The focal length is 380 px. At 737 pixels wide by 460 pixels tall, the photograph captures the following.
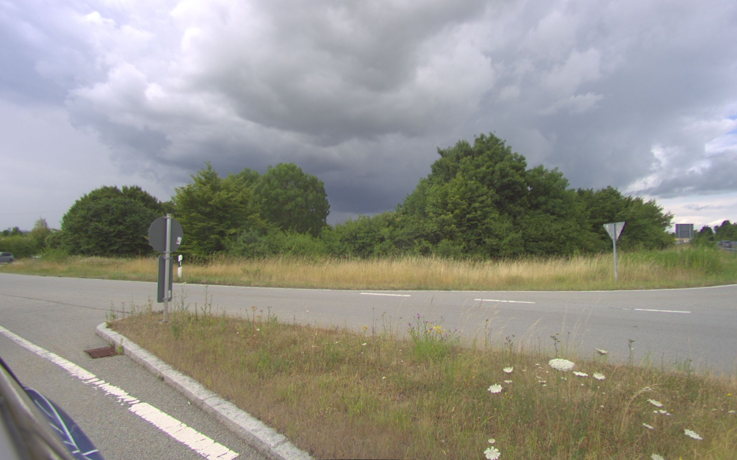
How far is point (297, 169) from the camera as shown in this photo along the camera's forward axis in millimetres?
32496

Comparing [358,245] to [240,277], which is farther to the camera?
[358,245]

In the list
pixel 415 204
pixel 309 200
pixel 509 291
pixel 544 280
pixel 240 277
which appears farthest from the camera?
pixel 309 200

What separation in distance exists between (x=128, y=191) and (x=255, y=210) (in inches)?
1063

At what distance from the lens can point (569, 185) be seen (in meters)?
28.3

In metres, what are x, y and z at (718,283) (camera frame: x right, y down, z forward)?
(12.62, 1.88, 13.59)

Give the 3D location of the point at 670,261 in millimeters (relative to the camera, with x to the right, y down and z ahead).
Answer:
(14473, 1482, 18033)

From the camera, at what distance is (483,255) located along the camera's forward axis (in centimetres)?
2494

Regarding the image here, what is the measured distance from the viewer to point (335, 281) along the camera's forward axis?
615 inches

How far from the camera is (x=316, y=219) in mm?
31100

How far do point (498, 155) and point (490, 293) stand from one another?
20540 mm

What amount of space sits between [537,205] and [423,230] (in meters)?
10.2

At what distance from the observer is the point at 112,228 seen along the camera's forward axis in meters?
35.2

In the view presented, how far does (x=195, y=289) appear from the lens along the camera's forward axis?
41.6 ft

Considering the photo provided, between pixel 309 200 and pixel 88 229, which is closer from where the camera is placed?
pixel 309 200

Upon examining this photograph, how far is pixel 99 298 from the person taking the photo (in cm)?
996

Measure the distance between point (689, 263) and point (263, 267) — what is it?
64.6 feet

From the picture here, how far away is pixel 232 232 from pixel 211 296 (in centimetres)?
1387

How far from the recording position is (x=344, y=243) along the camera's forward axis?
83.7 ft

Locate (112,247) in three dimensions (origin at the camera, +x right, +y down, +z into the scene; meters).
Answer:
(-23.04, 1.65, 35.23)

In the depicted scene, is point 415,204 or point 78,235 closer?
point 415,204

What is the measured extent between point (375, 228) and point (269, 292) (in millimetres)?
15070

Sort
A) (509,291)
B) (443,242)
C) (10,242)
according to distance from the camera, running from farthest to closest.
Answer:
(10,242)
(443,242)
(509,291)
